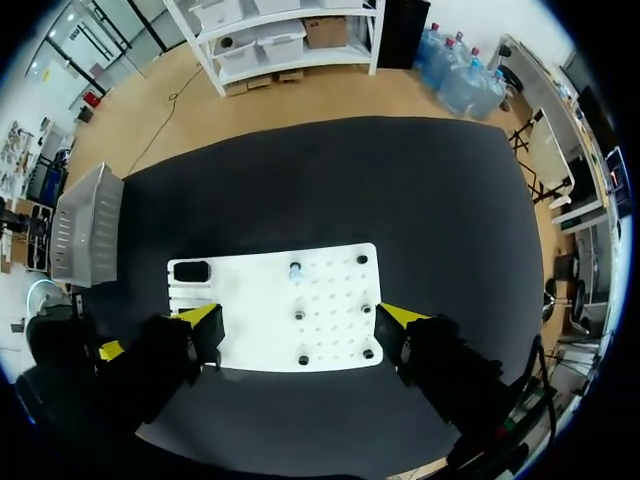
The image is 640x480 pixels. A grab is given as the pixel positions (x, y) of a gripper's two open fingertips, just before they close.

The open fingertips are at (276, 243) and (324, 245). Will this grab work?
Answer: No

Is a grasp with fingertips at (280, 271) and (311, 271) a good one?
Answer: Yes

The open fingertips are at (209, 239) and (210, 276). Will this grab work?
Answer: No

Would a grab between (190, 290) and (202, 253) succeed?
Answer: Yes

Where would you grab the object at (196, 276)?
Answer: [[195, 254], [197, 290]]

